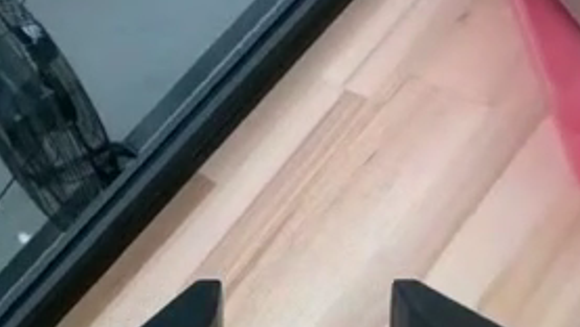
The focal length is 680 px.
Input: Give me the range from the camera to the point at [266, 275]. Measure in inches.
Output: 11.8 inches
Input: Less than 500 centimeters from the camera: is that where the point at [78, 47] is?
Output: Yes
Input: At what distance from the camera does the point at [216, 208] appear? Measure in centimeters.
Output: 33.3 centimeters
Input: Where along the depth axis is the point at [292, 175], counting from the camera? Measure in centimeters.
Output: 32.9 centimeters
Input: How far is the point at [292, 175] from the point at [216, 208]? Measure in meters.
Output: 0.041 meters
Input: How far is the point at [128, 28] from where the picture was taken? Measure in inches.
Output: 76.5 inches
